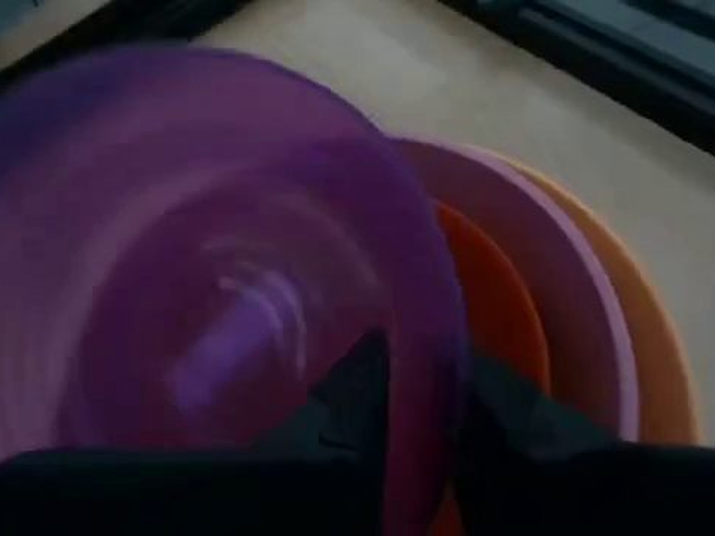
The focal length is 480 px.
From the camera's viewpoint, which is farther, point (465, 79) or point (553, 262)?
point (465, 79)

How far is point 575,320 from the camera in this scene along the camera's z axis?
0.123 meters

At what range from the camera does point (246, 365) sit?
5.41 inches

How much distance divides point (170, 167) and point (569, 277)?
0.110 meters

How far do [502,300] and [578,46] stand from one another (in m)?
0.195

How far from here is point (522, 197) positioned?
0.139m

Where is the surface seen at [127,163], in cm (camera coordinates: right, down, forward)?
(-6.1, -2.8, 12.8)

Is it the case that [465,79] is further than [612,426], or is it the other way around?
[465,79]

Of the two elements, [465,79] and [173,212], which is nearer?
[173,212]

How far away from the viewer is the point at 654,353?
12.1 cm

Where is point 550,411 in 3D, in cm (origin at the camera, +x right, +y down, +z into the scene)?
(2.7, 2.0, 6.8)

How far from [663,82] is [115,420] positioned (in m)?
0.276

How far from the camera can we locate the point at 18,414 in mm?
132

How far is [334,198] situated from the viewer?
12.3cm

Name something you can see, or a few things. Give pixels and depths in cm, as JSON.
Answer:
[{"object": "purple bowl", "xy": [207, 300], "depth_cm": 14.0}]

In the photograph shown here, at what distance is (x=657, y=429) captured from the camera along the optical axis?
0.373ft

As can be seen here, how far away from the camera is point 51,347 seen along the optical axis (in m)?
0.137

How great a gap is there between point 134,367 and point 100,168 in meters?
0.057
